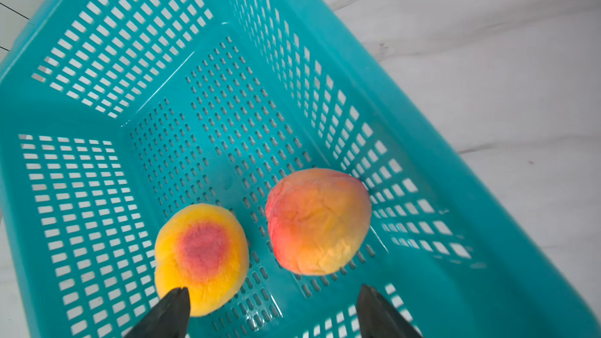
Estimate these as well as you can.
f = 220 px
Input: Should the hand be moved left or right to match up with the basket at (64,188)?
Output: left
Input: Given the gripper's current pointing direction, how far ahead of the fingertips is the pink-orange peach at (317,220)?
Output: 4.2 centimetres
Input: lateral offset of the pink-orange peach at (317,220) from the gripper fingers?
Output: right 2.5 centimetres
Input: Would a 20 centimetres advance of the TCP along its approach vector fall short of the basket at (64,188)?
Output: nope
